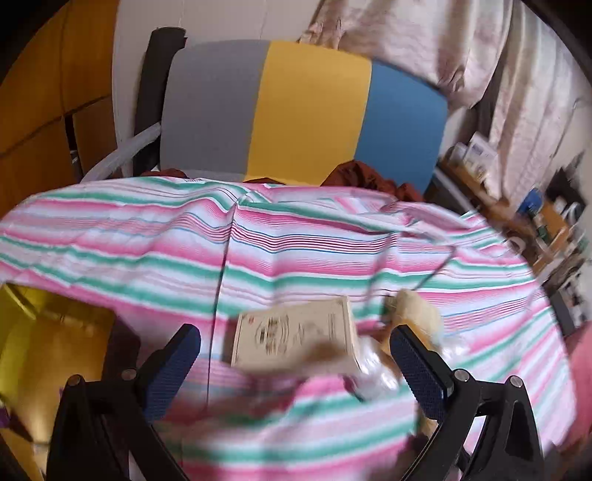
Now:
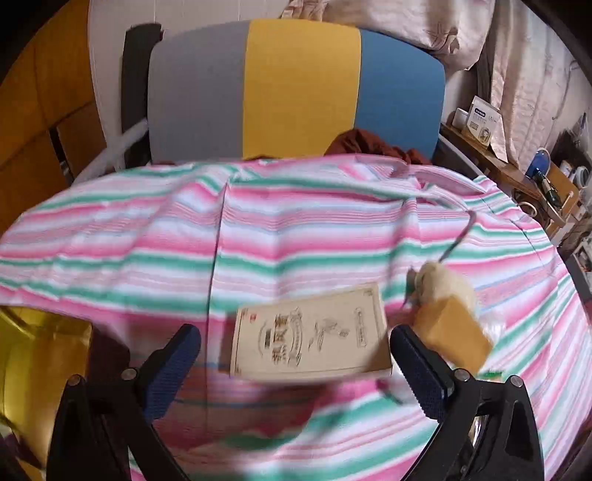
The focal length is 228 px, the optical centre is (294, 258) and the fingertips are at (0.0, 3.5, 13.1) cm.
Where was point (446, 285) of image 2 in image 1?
[415, 311]
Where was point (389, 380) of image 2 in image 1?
[357, 380]
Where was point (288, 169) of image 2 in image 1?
[290, 196]
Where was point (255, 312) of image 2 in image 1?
[253, 315]
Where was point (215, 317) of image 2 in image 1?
[220, 318]
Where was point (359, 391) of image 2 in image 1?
[333, 386]
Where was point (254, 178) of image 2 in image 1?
[260, 201]
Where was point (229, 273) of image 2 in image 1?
[233, 283]
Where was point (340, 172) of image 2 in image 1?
[335, 203]
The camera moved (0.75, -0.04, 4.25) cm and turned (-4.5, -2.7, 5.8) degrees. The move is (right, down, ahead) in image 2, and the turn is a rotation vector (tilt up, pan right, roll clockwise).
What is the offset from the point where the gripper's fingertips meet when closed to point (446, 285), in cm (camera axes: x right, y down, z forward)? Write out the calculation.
Match in image 1: (415, 311)
Lens distortion: too large to triangulate
Depth by eye ~ 16.9 cm
Right of the camera ~ 13.5 cm
Down from the camera ~ 2.4 cm
Offset = (right, down, depth) - fingertips = (13.5, 2.4, 16.9) - (0.0, 3.5, 13.1) = (13.5, -1.1, 3.8) cm
If I closed now, would that point be between the fingertips? no
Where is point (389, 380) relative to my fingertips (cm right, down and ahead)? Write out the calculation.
Match in image 1: (357, 380)
Lens distortion: too large to triangulate
Depth by eye ~ 13.8 cm
Right of the camera ~ 6.9 cm
Down from the camera ~ 8.9 cm
Offset = (right, down, depth) - fingertips = (6.9, 8.9, 13.8) - (0.0, 3.5, 13.1) = (6.9, 5.4, 0.7) cm
If I closed now, would that point be between the fingertips? no
